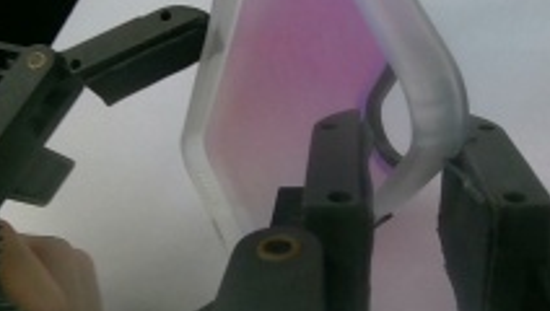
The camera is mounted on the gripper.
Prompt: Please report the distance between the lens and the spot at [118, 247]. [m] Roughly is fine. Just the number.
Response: 0.32

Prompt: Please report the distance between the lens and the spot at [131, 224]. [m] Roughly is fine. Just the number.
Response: 0.32

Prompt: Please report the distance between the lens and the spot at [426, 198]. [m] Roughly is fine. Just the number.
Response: 0.20

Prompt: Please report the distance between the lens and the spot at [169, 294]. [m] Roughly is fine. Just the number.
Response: 0.28

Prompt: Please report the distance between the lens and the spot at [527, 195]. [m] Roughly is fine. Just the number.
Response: 0.07

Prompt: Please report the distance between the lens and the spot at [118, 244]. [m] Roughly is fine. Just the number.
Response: 0.32

